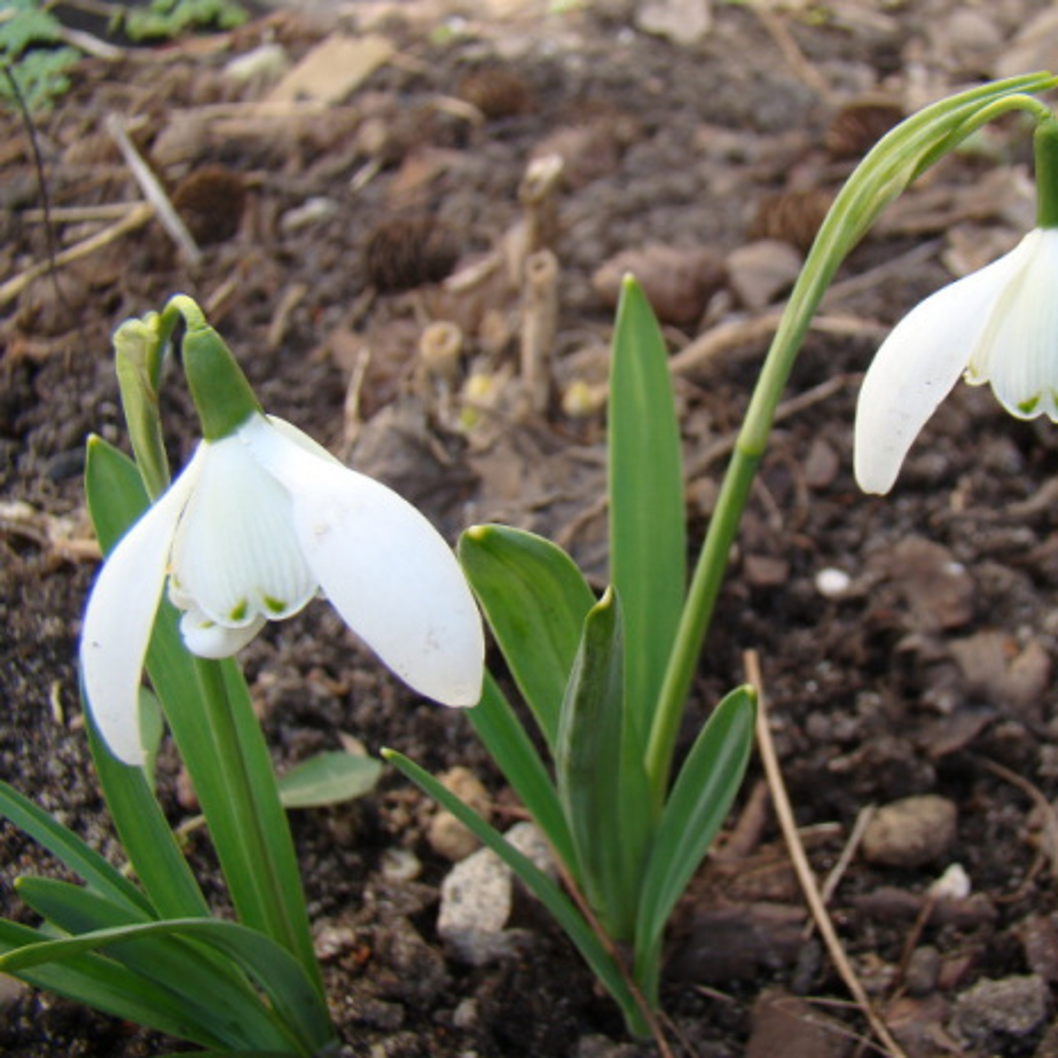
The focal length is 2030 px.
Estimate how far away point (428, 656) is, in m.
0.14
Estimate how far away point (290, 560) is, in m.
0.14
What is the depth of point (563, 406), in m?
0.25
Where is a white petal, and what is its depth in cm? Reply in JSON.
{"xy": [128, 617], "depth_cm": 14.1}
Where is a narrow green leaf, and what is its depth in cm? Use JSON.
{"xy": [212, 740], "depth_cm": 17.1}
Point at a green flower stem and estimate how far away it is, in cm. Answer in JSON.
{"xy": [783, 353], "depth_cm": 16.6}
